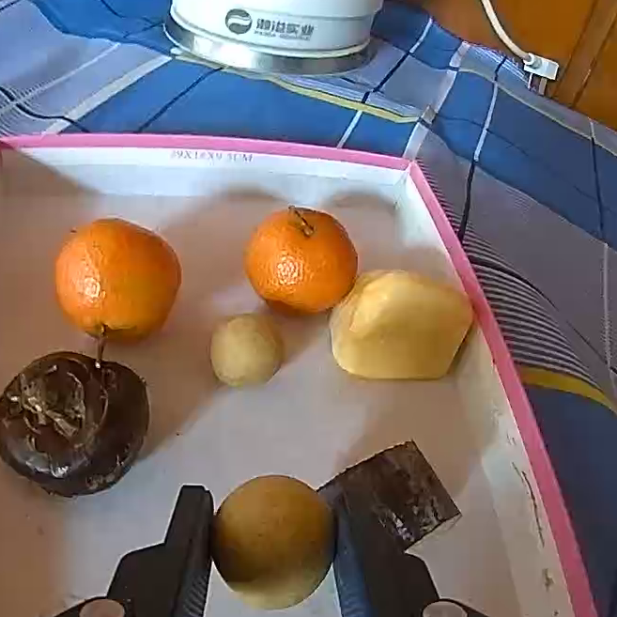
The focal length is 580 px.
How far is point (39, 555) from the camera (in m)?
0.147
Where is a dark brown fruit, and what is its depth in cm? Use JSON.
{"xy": [69, 424], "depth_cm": 14.8}
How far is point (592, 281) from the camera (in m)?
0.279
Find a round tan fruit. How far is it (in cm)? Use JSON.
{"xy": [271, 548], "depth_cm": 10.6}
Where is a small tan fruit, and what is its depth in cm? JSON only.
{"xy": [246, 348], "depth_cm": 18.1}
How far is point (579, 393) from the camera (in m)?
0.201
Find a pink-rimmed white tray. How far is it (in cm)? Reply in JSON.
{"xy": [195, 149], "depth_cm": 23.5}
